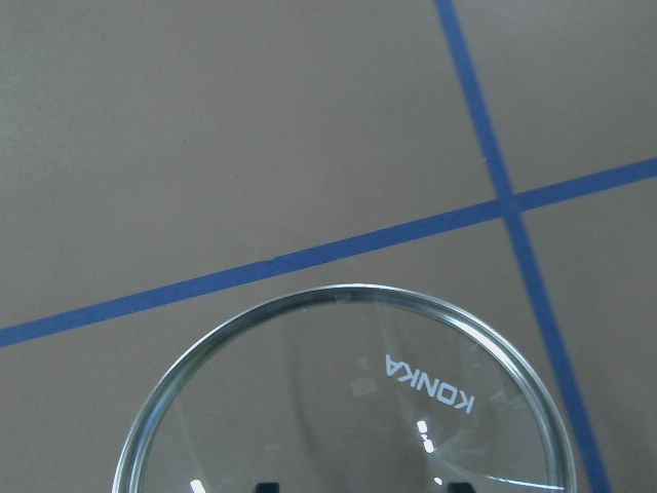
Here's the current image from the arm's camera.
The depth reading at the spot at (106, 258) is 27 centimetres.
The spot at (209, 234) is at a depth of 27 centimetres.
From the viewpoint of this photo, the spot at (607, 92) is 26 centimetres away.
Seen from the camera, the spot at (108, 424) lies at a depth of 26 centimetres.
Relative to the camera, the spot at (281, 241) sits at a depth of 27 centimetres.
